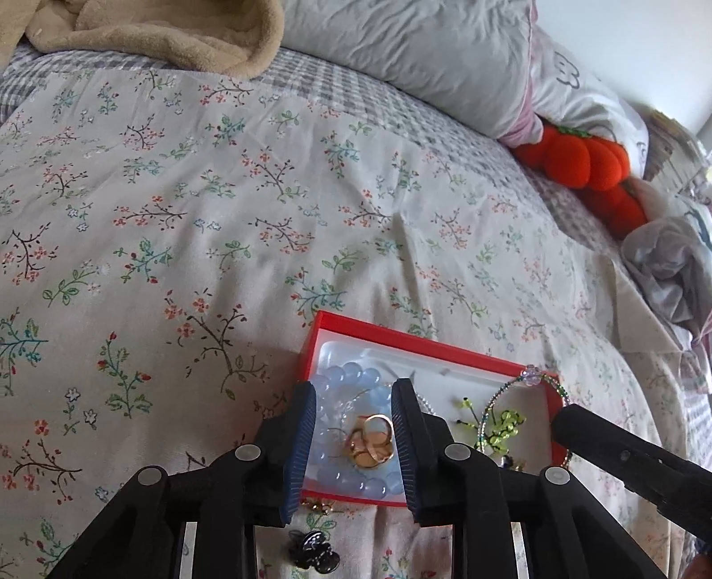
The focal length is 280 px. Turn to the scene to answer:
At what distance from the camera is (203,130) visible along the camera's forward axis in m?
0.306

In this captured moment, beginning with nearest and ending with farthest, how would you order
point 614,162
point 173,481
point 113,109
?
point 173,481 → point 113,109 → point 614,162

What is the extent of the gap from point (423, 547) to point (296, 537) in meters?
0.082

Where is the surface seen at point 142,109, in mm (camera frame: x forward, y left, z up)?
(284, 252, 215)

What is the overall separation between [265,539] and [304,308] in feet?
0.507

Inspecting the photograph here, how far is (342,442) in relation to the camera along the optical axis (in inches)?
5.81

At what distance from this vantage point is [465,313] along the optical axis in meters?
0.286

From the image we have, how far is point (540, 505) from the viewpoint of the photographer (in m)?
0.055

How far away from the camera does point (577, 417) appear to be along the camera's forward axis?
111 millimetres

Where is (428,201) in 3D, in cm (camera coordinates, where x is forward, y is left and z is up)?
(37.8, -8.7, 10.6)

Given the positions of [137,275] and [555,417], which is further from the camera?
[137,275]

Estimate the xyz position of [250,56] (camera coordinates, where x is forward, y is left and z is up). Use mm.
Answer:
(322, 132, 295)

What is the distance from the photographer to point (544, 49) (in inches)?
22.61

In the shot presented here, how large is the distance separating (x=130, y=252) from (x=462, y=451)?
9.15 inches

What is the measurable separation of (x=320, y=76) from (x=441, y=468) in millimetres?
543

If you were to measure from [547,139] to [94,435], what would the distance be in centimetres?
91.4

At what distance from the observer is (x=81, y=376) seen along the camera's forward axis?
13.6 cm

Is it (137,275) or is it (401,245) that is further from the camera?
(401,245)

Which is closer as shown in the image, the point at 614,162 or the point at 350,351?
the point at 350,351

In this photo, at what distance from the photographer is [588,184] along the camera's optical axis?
2.082 ft

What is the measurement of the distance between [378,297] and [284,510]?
0.208m

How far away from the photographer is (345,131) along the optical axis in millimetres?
349

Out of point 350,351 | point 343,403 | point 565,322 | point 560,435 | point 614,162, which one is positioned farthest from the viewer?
point 614,162
